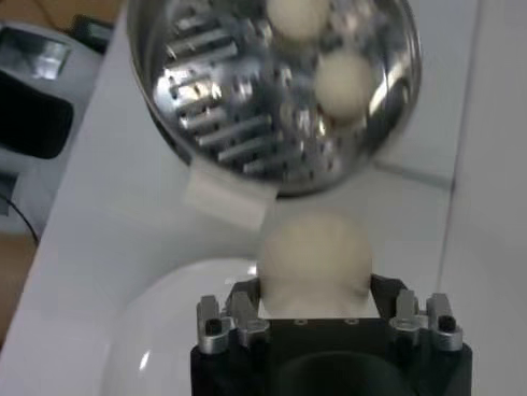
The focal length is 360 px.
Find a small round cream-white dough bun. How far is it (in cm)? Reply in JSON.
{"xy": [300, 24], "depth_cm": 39.1}
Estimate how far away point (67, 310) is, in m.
0.466
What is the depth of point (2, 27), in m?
0.968
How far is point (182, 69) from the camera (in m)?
0.391
